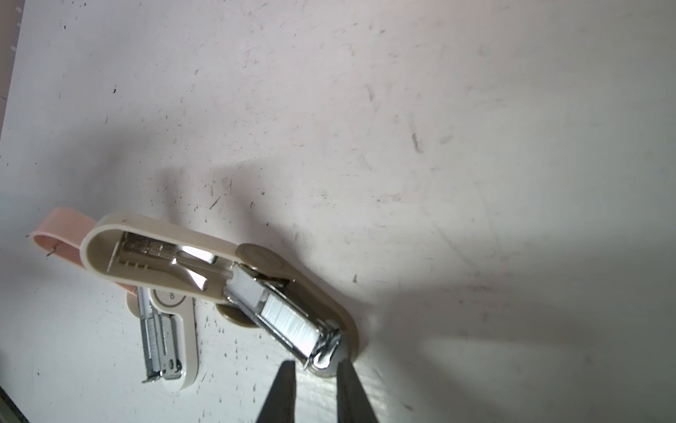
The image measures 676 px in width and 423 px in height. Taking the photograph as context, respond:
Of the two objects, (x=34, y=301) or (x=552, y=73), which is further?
(x=34, y=301)

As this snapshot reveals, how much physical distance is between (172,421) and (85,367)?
12.4cm

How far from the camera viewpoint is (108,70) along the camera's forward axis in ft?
0.87

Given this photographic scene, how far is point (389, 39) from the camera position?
4.95 inches

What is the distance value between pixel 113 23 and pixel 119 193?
0.597 feet

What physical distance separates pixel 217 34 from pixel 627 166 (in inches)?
8.46

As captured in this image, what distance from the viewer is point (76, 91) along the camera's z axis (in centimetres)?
30.3

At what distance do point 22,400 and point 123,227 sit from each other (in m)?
0.37

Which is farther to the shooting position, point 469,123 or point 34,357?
point 34,357

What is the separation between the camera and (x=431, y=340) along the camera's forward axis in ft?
0.35

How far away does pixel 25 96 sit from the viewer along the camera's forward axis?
0.41 m

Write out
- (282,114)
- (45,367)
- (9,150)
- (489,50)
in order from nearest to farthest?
(489,50), (282,114), (45,367), (9,150)

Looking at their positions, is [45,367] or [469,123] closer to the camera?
[469,123]

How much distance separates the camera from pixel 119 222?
0.10 metres

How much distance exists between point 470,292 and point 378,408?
0.06 m

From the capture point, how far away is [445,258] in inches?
4.19

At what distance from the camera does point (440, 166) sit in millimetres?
110

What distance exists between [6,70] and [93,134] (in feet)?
1.72

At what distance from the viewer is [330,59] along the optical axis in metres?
0.14

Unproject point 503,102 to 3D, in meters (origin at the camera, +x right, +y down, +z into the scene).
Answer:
(0.057, -0.036, 0.103)

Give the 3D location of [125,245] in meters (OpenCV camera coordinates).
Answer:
(-0.083, 0.012, 0.103)

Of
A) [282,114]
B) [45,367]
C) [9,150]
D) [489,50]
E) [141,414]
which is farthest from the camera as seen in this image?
[9,150]

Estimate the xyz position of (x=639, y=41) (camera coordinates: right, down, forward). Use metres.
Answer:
(0.087, -0.046, 0.090)
